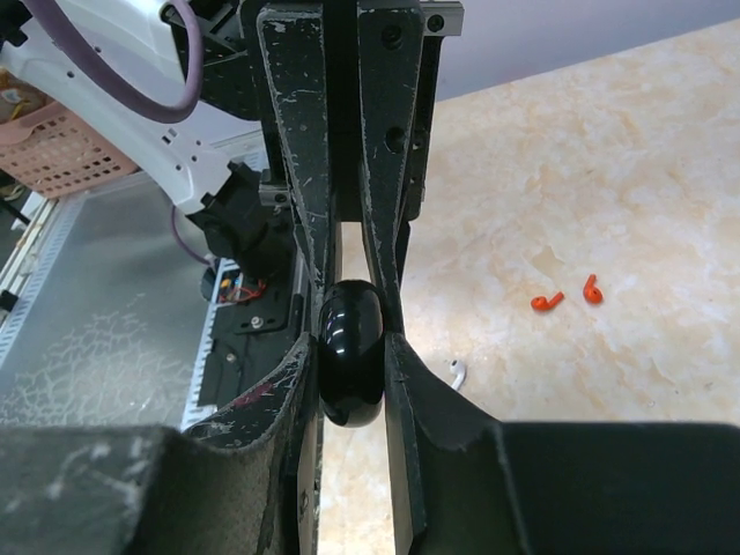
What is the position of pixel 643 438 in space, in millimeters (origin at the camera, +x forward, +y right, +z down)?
(34, 21, 12)

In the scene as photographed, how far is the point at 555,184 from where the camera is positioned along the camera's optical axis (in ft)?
1.726

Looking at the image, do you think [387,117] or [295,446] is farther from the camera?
[387,117]

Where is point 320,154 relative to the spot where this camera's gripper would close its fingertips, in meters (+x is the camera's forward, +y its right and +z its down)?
(0.009, -0.013, -0.064)

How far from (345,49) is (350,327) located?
9.5cm

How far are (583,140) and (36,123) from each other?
82.3 cm

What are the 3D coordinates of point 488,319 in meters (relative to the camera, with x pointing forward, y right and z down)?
(0.458, 0.120, 0.039)

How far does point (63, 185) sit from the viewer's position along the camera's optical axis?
0.846 m

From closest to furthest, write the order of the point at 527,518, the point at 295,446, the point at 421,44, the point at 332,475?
the point at 527,518, the point at 295,446, the point at 421,44, the point at 332,475

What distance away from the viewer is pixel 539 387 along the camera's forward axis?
40.4cm

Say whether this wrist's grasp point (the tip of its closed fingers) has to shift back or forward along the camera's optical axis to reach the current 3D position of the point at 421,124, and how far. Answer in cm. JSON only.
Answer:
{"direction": "forward", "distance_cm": 2.3}

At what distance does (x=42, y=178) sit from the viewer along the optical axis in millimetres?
829

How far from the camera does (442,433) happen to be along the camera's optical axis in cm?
7.2

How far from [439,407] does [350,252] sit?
488 mm

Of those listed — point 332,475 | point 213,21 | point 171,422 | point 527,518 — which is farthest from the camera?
point 171,422

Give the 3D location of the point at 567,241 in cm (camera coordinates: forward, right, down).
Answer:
(48.0, 21.0, -4.3)

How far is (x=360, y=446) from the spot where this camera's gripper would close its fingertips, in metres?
0.309

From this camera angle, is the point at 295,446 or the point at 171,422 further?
the point at 171,422

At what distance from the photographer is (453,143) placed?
620 mm

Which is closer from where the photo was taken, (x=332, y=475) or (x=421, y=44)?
(x=421, y=44)

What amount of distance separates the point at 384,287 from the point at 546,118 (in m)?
0.532

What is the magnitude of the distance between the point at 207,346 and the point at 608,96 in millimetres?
598

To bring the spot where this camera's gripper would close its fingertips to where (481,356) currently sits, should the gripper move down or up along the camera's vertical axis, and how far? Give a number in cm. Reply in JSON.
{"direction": "down", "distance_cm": 5.3}

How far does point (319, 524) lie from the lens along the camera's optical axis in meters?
0.399

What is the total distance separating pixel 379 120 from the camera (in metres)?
0.155

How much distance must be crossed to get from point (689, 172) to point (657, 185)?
0.035m

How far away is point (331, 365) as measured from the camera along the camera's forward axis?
135 millimetres
